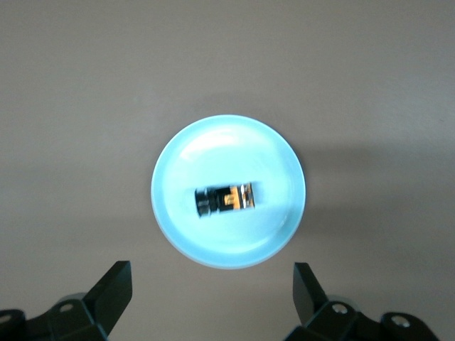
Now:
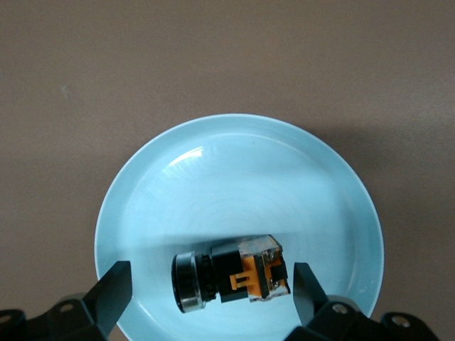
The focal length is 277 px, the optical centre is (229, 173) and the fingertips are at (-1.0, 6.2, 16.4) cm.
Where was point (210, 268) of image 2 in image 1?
[214, 195]
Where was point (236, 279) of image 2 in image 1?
[227, 199]
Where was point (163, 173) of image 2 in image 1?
[189, 147]
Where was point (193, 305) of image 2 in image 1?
[205, 212]
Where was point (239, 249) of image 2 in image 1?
[229, 184]
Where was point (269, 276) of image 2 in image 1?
[244, 198]
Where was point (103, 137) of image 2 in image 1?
[156, 126]
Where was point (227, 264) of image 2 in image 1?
[223, 192]
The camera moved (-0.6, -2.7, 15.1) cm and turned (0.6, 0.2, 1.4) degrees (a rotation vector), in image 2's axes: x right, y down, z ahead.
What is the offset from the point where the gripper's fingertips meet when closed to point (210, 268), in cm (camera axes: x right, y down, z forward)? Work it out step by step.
In image 1: (214, 195)
Lens distortion: small
Corrected for the turn = (214, 195) rotated by (-0.6, -0.2, -1.4) degrees = (214, 198)
Shift in y = 198 - 268 = -70 px
Pixels from centre = 198 - 173 = 25 px
Depth = (focal length × move down - pixels from centre × move ahead) / shift = (277 × (-2.7) - 25 × 15.1) / (-70) = (-747.9 - 377.5) / (-70) = -1125.4 / (-70) = 16.1 cm
Right of the camera = (x - centre x) × depth / focal length = (210 - 229) × 16.1 / 277 = -1.1 cm
Down from the camera = (y - centre y) × depth / focal length = (268 - 173) × 16.1 / 277 = 5.5 cm
Offset = (right, down, depth) - fingertips = (-1.1, 5.5, 16.1) - (-1.0, 6.2, 16.4) = (-0.1, -0.7, -0.3) cm
Is that point where the fingertips would close? yes
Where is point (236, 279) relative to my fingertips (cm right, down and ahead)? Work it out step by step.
In image 1: (227, 199)
Lens distortion: small
Corrected for the turn = (227, 199) rotated by (-0.6, -0.2, -1.4) degrees = (227, 202)
Shift in y = 202 - 279 = -77 px
Pixels from centre = 202 - 173 = 29 px
Depth = (focal length × move down - pixels from centre × move ahead) / shift = (277 × (-2.7) - 29 × 15.1) / (-77) = (-747.9 - 437.9) / (-77) = -1185.8 / (-77) = 15.4 cm
Right of the camera = (x - centre x) × depth / focal length = (236 - 229) × 15.4 / 277 = 0.4 cm
Down from the camera = (y - centre y) × depth / focal length = (279 - 173) × 15.4 / 277 = 5.9 cm
Offset = (right, down, depth) - fingertips = (0.4, 5.9, 15.4) - (-1.0, 6.2, 16.4) = (1.4, -0.3, -1.0) cm
Is that point where the fingertips would close? yes
